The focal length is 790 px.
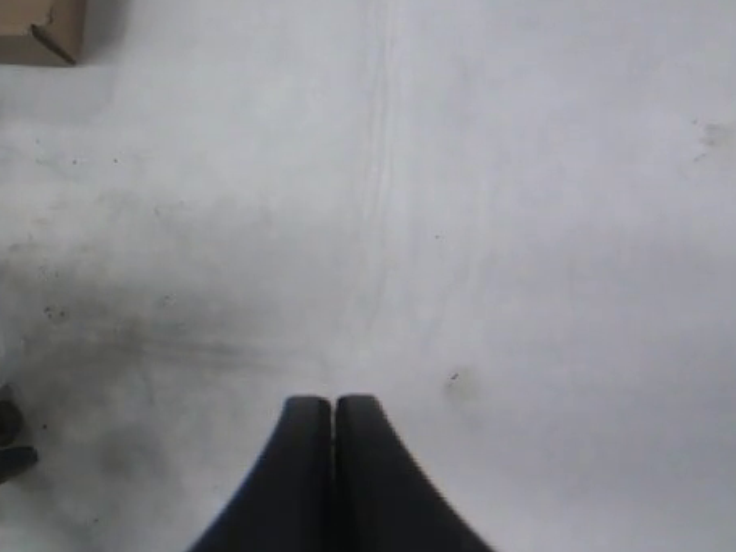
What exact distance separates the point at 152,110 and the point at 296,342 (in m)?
0.127

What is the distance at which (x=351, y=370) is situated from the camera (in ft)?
1.106

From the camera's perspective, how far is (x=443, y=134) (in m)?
0.349

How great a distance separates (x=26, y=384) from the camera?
0.346 metres

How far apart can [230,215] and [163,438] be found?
0.100m

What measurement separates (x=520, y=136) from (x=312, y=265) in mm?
107

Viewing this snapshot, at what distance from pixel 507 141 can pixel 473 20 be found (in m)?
0.059

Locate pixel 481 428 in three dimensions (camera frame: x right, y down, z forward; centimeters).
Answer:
(4.6, 6.2, 33.1)

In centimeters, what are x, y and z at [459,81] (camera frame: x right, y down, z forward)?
(4.1, -8.7, 35.1)

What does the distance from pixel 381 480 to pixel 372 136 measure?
0.895ft

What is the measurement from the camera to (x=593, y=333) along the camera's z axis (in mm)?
333

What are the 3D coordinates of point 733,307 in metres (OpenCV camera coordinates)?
(0.148, 0.012, 0.331)

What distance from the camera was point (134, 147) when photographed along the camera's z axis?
1.171ft

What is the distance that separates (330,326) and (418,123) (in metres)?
0.098

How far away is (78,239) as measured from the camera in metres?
0.353

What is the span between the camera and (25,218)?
0.356 metres

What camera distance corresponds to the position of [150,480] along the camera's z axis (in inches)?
13.26

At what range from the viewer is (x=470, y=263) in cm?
34.0
